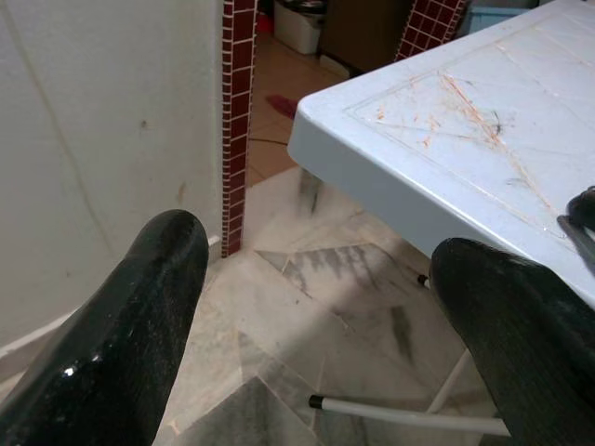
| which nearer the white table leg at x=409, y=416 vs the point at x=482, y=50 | point at x=482, y=50 |
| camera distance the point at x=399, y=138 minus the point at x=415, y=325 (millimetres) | -728 |
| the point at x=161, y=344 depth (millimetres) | 69 |
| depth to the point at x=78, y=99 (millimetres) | 560 |
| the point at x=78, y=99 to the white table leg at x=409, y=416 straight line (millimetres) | 805 |
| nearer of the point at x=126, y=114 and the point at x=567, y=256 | point at x=567, y=256 |
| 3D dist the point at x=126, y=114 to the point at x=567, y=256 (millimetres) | 638 |
